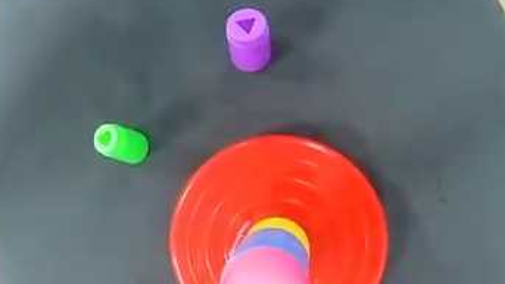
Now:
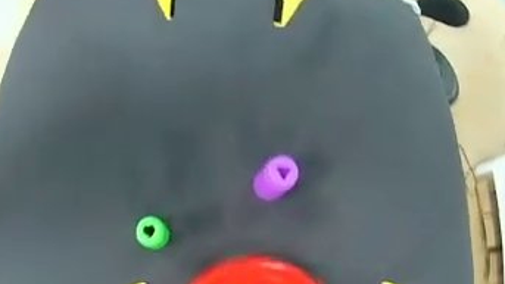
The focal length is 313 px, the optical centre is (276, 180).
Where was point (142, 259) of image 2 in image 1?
[125, 178]
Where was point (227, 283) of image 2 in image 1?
[215, 178]
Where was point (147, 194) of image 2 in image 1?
[117, 110]
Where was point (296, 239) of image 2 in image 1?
[297, 108]
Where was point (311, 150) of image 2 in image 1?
[292, 6]
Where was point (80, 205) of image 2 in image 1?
[63, 147]
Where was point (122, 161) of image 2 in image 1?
[92, 88]
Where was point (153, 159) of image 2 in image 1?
[120, 73]
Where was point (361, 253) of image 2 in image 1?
[388, 111]
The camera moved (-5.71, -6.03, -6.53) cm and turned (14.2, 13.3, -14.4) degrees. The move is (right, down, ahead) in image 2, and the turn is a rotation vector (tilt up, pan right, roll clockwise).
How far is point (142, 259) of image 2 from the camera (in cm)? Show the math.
In image 1: (125, 178)
Lens distortion: too large to triangulate
Depth by eye ~ 28.1 cm
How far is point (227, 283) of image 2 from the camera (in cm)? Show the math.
In image 1: (215, 178)
Lens distortion: too large to triangulate
Depth by eye ~ 27.7 cm
